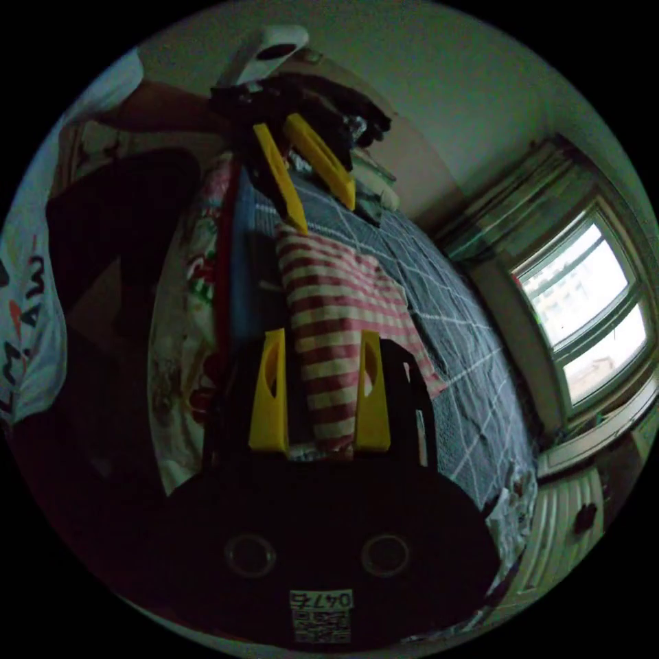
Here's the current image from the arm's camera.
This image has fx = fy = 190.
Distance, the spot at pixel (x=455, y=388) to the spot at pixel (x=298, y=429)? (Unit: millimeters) 420
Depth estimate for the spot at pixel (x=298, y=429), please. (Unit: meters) 0.161
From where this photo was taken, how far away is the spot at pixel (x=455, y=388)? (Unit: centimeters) 40.8
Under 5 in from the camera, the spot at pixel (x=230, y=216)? no
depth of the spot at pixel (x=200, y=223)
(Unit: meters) 0.217
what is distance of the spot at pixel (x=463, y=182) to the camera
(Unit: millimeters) 1117
